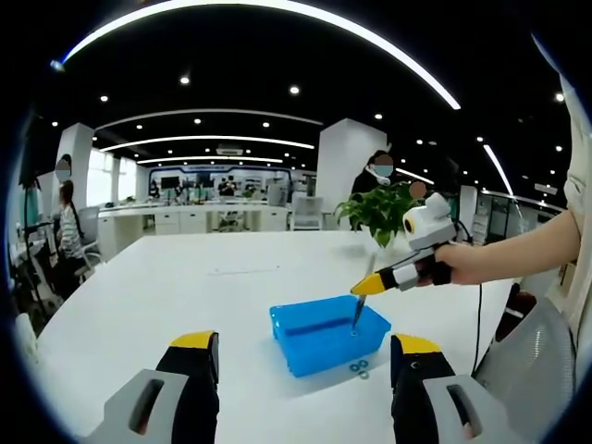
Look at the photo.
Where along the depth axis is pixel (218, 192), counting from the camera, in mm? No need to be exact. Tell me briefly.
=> From the lens, pixel (218, 192) is about 4830 millimeters away.
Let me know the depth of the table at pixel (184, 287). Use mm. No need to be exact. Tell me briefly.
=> The distance from the camera to the table at pixel (184, 287) is 421 millimeters.
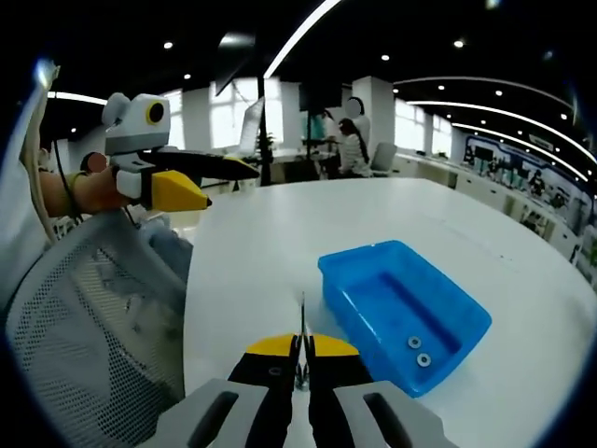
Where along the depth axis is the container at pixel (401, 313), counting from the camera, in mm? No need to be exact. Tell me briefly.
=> From the lens, the container at pixel (401, 313) is about 194 millimeters away.
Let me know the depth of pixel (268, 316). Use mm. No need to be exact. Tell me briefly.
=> The distance from the camera to pixel (268, 316) is 204 millimeters.
